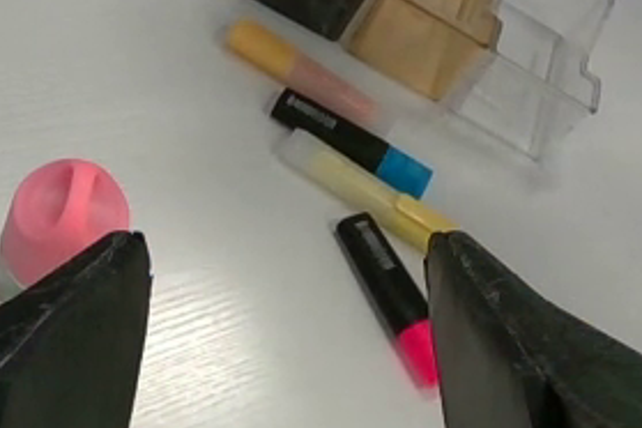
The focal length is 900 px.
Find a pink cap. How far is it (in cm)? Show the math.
Location: (70, 203)
Edge pixels: (0, 246), (114, 180)
Size in the image = sqrt((114 - 0)**2 + (246 - 180)**2) = 132 px
True size ~ 4.5 cm
Distance from the camera = focal length * true size / size in the image = 900 * 4.5 / 132 = 30.7 cm
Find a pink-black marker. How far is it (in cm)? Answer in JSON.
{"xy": [396, 297], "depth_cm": 48.8}
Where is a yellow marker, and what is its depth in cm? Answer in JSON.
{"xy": [408, 217], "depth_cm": 52.4}
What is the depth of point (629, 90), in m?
0.717
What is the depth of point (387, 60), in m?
0.604
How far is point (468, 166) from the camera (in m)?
0.591
